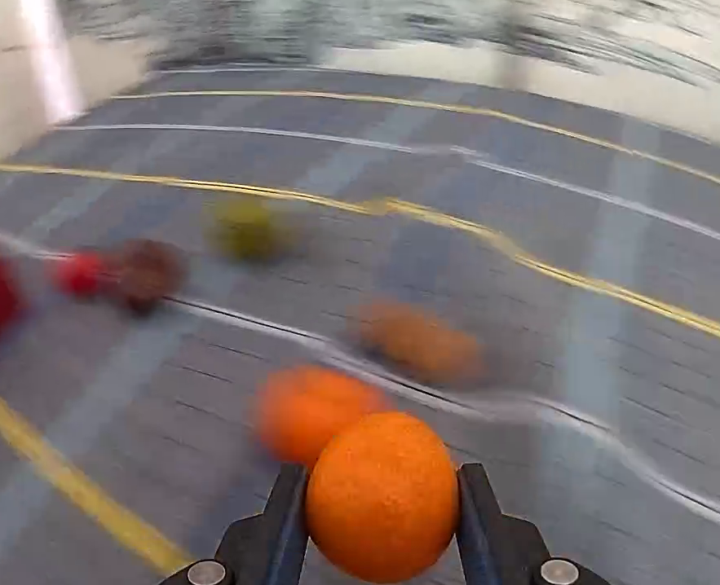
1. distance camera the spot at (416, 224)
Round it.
29 centimetres
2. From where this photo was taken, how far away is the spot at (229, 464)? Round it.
18 centimetres
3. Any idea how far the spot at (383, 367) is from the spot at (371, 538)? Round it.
12 centimetres
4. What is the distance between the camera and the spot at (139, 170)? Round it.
41 centimetres
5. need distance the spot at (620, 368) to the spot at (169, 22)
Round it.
92 centimetres
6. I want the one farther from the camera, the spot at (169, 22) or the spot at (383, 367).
The spot at (169, 22)
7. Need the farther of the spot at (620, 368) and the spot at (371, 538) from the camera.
The spot at (620, 368)
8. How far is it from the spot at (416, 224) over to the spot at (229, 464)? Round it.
17 centimetres
